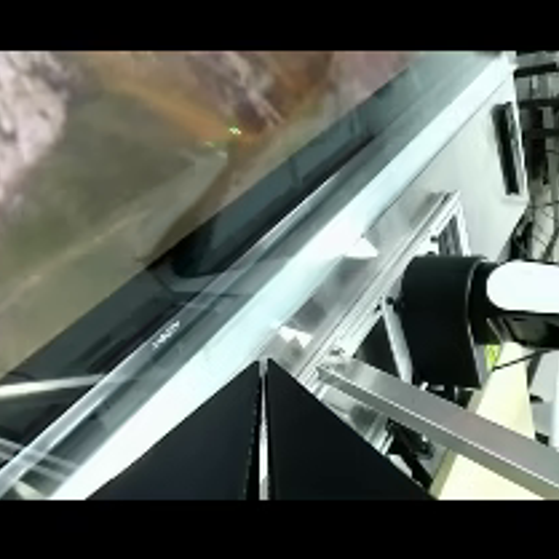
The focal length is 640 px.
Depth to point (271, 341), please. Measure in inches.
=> It's 20.4 in away.
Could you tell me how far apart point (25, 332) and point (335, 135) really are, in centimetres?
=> Around 37.2 cm, point to point.
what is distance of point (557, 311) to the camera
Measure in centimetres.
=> About 57.2 cm.
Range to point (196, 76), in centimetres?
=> Somewhere near 44.6 cm.
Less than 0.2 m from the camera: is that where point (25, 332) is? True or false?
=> false
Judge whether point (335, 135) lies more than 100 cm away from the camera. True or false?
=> false
